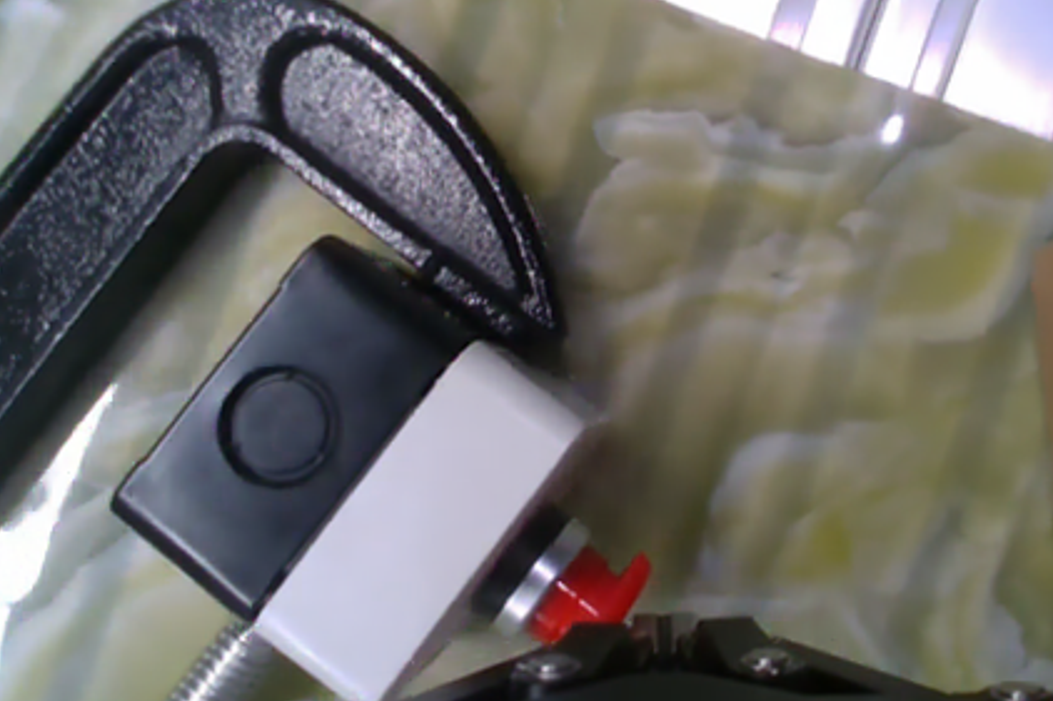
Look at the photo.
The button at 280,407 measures 2.2cm across.
